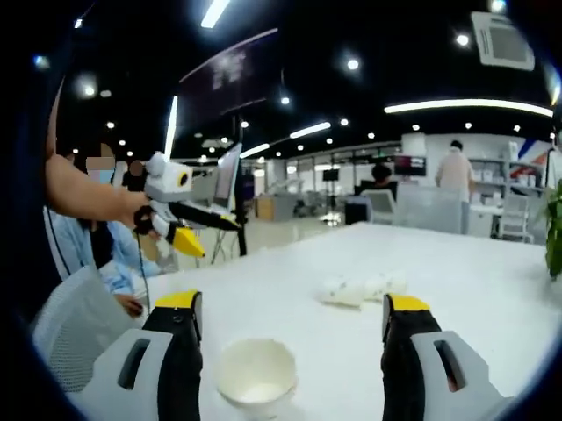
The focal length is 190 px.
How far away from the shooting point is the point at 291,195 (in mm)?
5770

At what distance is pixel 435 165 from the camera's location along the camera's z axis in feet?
12.04

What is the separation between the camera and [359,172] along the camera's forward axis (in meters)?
5.57

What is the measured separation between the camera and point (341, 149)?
558.5 centimetres

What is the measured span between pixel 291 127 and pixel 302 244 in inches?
185.35

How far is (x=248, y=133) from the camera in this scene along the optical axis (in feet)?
16.23

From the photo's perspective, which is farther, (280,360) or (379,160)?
(379,160)

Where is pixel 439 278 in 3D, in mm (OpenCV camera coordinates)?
(412, 181, 368)

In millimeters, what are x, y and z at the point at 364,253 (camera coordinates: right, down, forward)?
(274, 148, 639)

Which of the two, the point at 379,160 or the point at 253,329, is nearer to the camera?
the point at 253,329

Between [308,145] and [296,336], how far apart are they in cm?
601.2

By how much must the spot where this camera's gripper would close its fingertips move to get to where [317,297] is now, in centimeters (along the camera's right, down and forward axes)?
(4.8, 13.4, 25.4)

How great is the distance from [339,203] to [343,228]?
15.723ft

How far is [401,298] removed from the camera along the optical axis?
9.0 cm

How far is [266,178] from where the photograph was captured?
19.394 feet

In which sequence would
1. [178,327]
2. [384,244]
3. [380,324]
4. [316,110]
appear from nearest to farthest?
[178,327] → [380,324] → [384,244] → [316,110]

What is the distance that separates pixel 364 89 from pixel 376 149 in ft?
9.26

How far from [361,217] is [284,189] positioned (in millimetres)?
2622

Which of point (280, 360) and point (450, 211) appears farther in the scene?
point (450, 211)

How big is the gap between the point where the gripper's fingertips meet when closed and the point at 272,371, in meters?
0.18

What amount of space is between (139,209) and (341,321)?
0.40m

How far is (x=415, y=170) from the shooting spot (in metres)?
2.48

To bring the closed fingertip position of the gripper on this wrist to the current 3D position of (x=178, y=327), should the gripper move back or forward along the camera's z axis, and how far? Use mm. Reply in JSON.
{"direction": "back", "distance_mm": 64}

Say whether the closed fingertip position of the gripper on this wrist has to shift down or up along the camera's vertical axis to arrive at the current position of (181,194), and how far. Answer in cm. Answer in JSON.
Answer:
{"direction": "up", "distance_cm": 8.9}

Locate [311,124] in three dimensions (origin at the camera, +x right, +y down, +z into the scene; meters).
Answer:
(0.558, -2.384, 4.619)

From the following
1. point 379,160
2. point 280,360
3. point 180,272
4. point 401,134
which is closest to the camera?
point 280,360

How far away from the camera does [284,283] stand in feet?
1.48
